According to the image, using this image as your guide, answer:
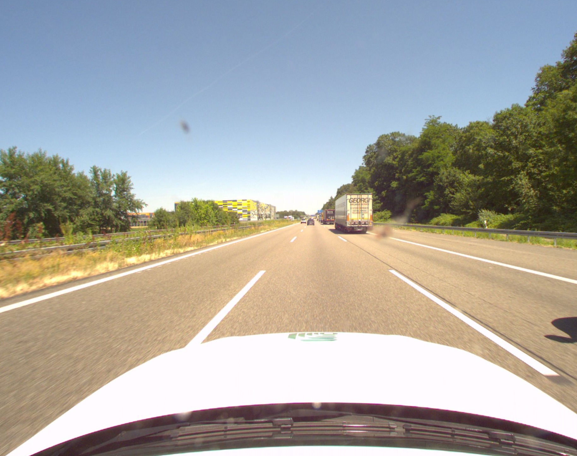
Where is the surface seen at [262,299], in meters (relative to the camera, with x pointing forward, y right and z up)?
(5.94, -0.45, -1.33)

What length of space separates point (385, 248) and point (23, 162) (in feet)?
135

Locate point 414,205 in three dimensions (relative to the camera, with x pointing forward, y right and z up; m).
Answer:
(70.53, 30.34, 5.24)

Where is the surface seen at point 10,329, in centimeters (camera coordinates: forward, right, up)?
(462, -384, -139)

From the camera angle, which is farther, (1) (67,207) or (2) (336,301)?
(1) (67,207)

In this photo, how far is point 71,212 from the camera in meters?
43.7

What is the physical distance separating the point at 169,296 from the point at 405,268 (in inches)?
255

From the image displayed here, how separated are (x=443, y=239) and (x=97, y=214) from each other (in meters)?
51.5

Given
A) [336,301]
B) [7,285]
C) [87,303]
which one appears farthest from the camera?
[7,285]

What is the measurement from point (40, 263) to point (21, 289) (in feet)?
5.05

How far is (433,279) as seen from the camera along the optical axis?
23.8 feet

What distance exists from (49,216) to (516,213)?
58.0m

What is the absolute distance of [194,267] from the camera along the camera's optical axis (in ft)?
33.3

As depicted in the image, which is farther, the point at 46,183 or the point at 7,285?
the point at 46,183

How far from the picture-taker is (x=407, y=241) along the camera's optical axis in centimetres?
1903

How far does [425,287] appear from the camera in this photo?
21.0ft

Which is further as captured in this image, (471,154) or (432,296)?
(471,154)

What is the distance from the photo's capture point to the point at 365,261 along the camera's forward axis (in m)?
10.4

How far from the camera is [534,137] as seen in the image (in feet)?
122

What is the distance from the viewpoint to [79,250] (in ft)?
34.0

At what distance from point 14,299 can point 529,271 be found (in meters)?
11.9

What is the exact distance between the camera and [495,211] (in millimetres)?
45309

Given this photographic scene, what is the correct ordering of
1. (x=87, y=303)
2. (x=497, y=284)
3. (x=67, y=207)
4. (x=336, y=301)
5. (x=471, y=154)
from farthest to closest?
(x=471, y=154), (x=67, y=207), (x=497, y=284), (x=87, y=303), (x=336, y=301)
